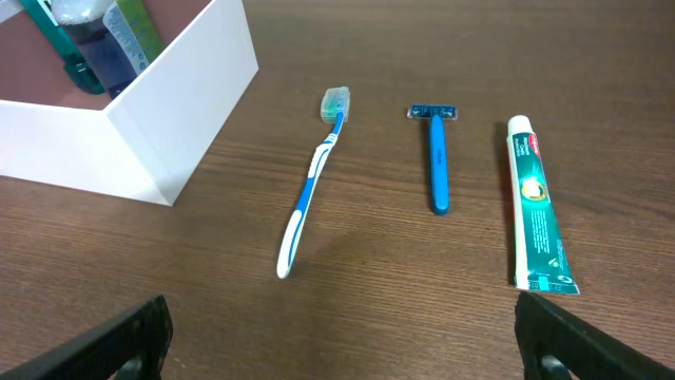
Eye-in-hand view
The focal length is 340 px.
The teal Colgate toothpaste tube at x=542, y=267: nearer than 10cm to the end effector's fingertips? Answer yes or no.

no

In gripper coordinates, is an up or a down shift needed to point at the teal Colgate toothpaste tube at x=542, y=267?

down

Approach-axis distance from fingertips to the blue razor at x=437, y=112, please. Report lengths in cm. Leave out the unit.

23.5

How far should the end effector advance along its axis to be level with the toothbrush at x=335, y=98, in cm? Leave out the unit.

25.0

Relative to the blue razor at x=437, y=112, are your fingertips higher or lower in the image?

lower

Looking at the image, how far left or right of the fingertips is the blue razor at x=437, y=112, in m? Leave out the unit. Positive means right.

0.090

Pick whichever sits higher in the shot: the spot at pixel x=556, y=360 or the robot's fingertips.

the robot's fingertips

